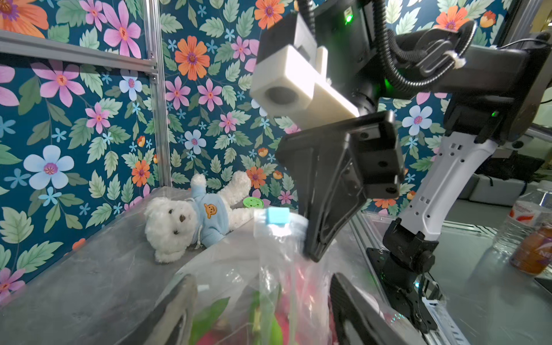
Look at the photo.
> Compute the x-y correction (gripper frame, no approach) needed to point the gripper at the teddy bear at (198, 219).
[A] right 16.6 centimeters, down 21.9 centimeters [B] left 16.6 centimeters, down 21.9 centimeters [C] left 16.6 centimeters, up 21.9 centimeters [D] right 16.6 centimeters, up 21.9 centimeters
B
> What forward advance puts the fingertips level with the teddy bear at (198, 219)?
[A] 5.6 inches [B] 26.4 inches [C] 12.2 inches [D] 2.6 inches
C
